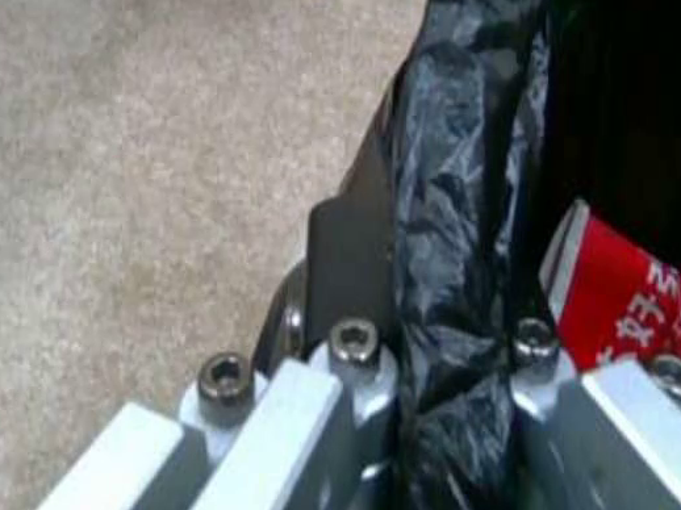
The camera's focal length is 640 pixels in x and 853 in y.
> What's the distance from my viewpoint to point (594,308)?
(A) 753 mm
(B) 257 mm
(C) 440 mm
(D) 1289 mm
(B) 257 mm
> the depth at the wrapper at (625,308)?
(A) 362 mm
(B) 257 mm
(B) 257 mm
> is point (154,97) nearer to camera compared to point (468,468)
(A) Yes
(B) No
(B) No
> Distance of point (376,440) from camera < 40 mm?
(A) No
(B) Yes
(A) No
